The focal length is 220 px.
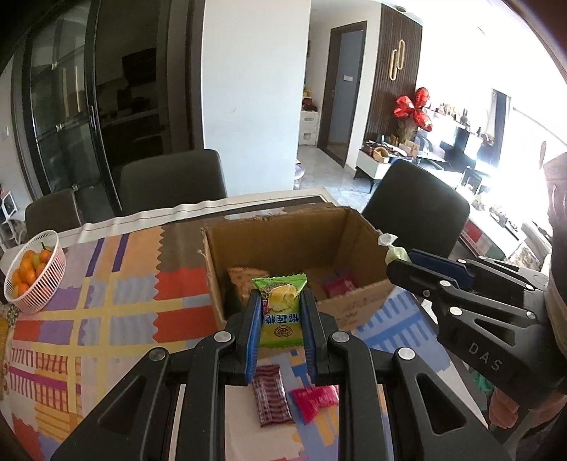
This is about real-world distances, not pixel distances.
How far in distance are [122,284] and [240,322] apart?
422 mm

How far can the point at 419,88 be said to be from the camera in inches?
70.24

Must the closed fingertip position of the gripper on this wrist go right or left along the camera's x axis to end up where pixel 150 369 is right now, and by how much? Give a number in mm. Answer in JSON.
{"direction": "left", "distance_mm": 44}

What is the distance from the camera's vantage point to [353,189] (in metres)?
2.378

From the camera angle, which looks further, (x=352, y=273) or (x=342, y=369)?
(x=352, y=273)

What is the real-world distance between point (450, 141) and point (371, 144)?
1.938 meters

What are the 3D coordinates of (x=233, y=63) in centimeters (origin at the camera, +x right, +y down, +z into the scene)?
(-26.4, -98.0, 88.5)

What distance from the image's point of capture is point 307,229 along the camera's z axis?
342 mm

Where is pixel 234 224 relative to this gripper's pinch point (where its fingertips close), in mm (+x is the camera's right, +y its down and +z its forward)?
(-62, -58, 161)

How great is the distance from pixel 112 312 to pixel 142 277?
105 millimetres

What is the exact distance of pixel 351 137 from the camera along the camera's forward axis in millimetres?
2460

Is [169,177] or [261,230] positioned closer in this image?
[261,230]

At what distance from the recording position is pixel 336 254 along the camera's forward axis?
40.8 cm

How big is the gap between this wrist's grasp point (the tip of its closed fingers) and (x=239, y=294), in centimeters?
20.9

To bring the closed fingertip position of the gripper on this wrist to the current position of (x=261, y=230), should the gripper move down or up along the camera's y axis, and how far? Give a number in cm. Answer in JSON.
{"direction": "up", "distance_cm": 5.0}

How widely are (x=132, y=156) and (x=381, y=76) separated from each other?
3.516m

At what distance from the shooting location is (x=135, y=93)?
223.2cm

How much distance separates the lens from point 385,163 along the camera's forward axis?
6.729 ft

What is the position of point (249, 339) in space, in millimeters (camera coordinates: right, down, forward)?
(-12, 38, 78)

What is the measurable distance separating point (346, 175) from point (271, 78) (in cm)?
190.5

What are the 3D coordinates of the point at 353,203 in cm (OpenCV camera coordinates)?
(75.0, -39.6, 214.3)

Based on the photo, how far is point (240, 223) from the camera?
294 mm

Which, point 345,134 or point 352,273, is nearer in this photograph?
point 352,273

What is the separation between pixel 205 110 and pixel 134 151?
239.8 cm

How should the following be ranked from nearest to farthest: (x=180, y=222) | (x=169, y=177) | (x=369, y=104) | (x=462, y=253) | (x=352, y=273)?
(x=352, y=273) → (x=180, y=222) → (x=169, y=177) → (x=462, y=253) → (x=369, y=104)

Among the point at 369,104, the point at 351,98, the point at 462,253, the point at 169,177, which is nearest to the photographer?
the point at 169,177

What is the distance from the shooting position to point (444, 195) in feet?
1.910
